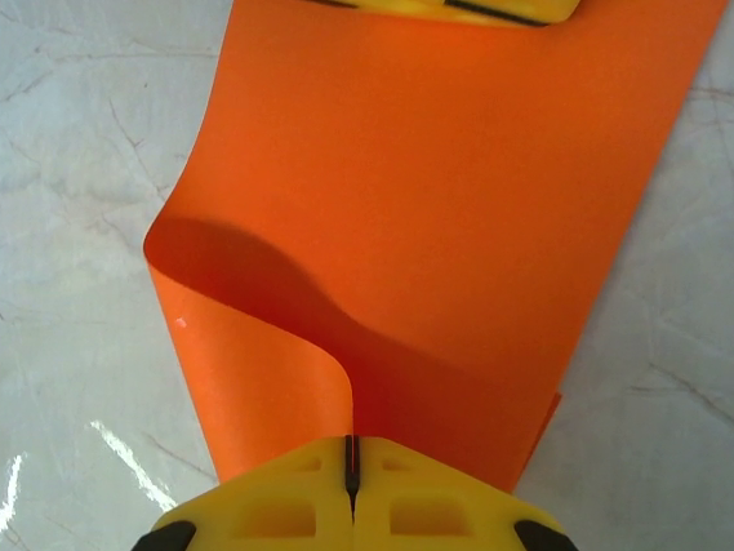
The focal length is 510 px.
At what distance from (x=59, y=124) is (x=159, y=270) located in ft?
0.205

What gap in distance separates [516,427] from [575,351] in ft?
0.058

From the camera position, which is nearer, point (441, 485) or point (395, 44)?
point (441, 485)

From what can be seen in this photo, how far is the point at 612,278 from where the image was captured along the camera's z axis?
8.8 cm

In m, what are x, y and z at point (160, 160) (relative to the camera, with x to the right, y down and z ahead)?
(-0.053, -0.029, 0.127)

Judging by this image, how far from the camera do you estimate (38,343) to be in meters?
0.148

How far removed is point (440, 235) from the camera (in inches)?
3.82

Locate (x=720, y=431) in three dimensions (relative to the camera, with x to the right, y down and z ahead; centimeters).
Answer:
(5.7, 2.5, 8.3)

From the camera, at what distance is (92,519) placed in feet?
0.464

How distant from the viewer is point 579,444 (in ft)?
0.299

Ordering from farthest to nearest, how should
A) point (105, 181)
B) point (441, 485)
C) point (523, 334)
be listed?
point (105, 181) > point (523, 334) > point (441, 485)

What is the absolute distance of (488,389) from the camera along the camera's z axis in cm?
9.5

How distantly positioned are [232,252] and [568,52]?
77mm

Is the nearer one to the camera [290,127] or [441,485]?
[441,485]

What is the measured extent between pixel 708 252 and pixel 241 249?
0.088 meters

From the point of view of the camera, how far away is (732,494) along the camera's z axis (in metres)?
0.083

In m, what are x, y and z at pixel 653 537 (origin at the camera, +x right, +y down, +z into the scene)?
(0.049, 0.045, 0.087)

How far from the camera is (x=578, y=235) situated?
0.292ft

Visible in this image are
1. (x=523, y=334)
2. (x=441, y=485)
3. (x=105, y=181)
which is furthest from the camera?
(x=105, y=181)

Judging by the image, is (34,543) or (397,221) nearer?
(397,221)

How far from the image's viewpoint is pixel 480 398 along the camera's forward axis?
95 millimetres
